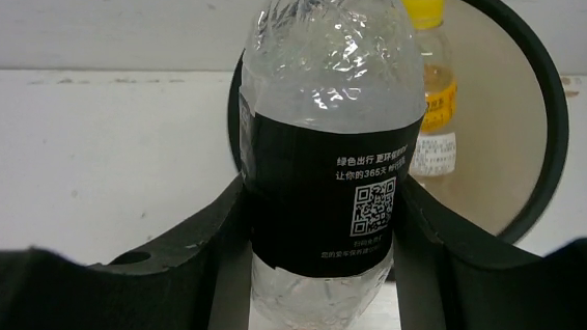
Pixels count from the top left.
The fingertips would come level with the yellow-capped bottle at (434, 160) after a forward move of 3.5 inches.
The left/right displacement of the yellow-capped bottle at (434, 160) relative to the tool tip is 3.1 inches to the right.
